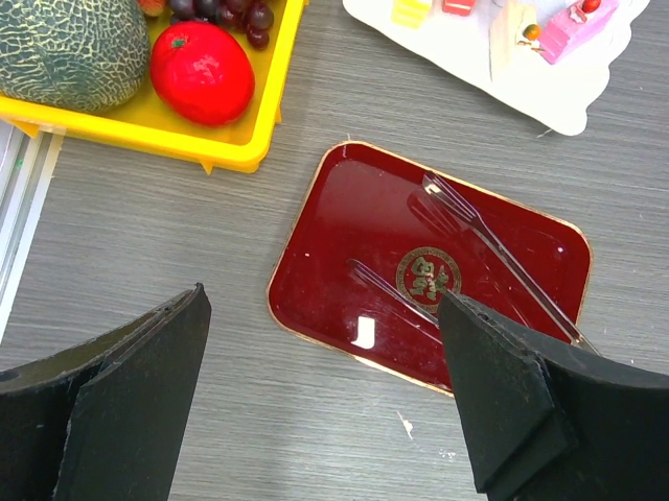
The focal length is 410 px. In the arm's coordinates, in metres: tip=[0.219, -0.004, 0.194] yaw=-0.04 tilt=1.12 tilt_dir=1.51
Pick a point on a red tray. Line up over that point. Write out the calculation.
Red tray: pixel (366, 214)
Going straight down, the gripper lands at: (316, 330)
Error right in the image ≈ 0.042 m
Error up in the image ≈ 0.097 m
Image right, in the arm's axes = (cos(yaw), sin(yaw)) = (cos(-0.04), sin(-0.04)) = (0.999, -0.040)
Image up, in the arm's axes = (-sin(yaw), cos(yaw)) = (0.040, 0.999)
Move = error right × image right + error up × image up = 0.042 × (0.999, -0.040) + 0.097 × (0.040, 0.999) = (0.046, 0.095) m
Goal = tip + move = (0.219, -0.004) + (0.046, 0.095) = (0.265, 0.091) m
Length of the move = √(0.046² + 0.095²) = 0.106 m
Lined up before moving (within 0.02 m)? 0.106 ≥ 0.02, so no
